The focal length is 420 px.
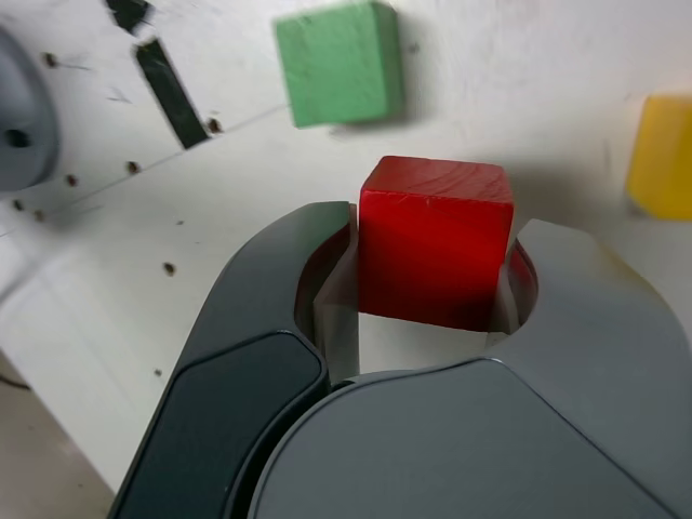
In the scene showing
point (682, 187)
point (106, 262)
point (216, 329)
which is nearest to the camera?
point (216, 329)

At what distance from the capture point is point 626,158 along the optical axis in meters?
0.177

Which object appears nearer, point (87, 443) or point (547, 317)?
point (547, 317)

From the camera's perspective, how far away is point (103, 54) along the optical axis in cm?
22.4

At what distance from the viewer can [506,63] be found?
0.174 meters

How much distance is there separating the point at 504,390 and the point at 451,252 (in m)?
0.048

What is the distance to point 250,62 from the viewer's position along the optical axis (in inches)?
8.03

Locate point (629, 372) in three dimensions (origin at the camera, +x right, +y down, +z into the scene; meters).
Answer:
(0.042, 0.017, 0.061)

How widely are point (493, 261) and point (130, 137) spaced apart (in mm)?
225

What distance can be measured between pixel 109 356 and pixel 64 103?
19.5cm

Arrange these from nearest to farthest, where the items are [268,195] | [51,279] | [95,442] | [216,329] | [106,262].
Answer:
[216,329], [268,195], [106,262], [51,279], [95,442]

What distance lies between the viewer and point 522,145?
186mm

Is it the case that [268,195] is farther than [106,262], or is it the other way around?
[106,262]

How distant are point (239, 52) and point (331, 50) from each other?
0.071 metres

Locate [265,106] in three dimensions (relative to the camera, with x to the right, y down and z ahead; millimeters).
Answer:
(-39, -77, 212)

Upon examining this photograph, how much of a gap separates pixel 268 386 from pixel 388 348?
195mm

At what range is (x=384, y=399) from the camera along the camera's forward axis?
6.1cm

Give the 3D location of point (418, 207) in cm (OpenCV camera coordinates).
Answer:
(1.8, -1.3, 10.2)

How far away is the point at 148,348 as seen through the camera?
12.59 inches

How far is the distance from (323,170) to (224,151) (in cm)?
5.7

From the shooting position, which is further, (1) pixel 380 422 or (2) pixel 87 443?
(2) pixel 87 443

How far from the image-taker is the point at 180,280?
28.0cm

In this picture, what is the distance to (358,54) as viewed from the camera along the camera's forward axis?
15.3cm
